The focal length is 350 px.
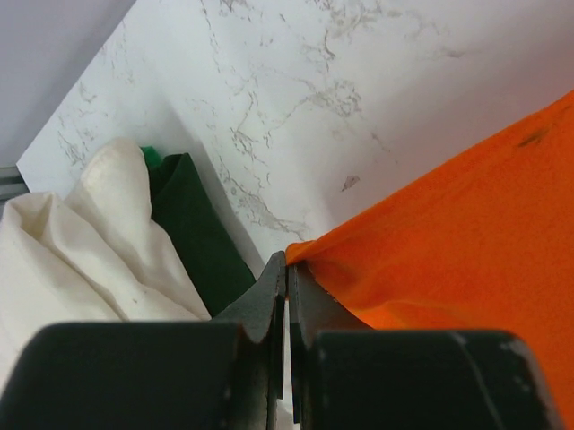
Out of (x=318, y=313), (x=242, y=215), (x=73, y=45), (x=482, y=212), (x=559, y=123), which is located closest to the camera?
(x=318, y=313)

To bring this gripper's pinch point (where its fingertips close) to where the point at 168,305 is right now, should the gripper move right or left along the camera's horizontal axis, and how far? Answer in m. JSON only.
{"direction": "left", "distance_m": 0.063}

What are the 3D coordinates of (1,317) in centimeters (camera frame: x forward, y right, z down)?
(21.1, -17.6, 6.1)

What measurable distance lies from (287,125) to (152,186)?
8.8 centimetres

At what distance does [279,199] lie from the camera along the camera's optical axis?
0.21m

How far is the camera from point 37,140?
12.28 inches

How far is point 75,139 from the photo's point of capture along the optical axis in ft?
0.94

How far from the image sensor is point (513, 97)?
14.9cm

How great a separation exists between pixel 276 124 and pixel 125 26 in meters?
0.14

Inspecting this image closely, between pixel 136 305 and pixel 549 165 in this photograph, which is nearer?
pixel 549 165

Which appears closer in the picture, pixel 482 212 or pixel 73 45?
pixel 482 212

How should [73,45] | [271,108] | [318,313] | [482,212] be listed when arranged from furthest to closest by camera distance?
[73,45]
[271,108]
[482,212]
[318,313]

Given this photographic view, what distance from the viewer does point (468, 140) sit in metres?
0.16

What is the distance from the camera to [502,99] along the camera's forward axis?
151 mm

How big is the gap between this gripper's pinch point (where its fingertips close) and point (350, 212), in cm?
6.0

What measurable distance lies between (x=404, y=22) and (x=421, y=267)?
0.12 meters

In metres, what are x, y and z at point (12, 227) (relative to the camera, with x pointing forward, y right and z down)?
(0.177, -0.143, 0.005)

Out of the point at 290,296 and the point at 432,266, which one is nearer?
the point at 290,296

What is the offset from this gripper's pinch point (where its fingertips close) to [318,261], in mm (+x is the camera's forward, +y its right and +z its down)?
(27, 15, 4)

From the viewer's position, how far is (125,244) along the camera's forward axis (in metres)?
0.19

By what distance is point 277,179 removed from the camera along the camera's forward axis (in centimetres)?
21.0

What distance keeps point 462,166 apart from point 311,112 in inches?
3.21

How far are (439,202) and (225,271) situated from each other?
4.89 inches

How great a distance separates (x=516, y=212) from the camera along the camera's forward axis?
164mm

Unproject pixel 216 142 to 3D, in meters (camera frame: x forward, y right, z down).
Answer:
(0.224, -0.048, -0.047)

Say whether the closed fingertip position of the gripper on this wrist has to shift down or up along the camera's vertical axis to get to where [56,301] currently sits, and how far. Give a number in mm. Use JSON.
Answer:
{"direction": "down", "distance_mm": 27}

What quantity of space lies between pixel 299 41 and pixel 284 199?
3.42 inches
